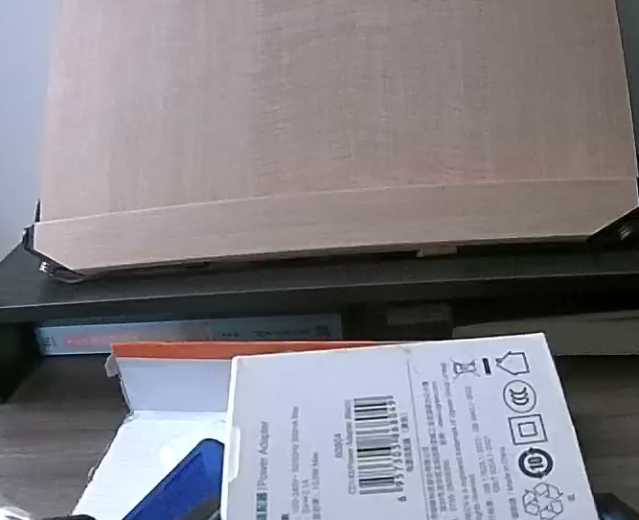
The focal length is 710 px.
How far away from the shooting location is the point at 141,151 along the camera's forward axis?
18.04 inches

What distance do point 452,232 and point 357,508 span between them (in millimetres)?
291

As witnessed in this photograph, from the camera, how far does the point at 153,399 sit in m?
0.427

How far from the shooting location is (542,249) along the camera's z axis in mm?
395

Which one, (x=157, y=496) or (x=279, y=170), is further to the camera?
(x=279, y=170)

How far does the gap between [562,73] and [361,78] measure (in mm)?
124

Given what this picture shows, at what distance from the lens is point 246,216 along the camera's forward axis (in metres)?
0.422

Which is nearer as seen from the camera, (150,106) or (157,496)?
(157,496)

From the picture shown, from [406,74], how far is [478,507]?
0.352 meters

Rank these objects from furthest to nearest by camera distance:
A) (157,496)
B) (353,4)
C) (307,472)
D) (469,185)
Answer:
(353,4), (469,185), (157,496), (307,472)

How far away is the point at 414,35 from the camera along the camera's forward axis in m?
0.435

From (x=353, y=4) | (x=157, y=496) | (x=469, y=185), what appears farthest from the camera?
(x=353, y=4)

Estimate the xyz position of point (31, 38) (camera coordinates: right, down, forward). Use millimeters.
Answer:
(-260, -200, 583)

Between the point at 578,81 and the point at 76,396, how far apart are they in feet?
1.266

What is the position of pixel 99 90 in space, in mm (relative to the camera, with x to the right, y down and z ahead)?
(-154, -119, 473)

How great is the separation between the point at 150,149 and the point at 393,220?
0.168 m

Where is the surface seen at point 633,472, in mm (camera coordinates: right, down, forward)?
(159, 107, 328)

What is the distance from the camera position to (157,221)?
0.433 meters

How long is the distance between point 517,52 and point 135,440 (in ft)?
1.086

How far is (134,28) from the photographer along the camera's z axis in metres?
0.475

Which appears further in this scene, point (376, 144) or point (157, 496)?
point (376, 144)

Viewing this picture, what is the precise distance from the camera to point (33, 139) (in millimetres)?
622

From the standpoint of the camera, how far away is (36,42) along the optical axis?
1.915 feet
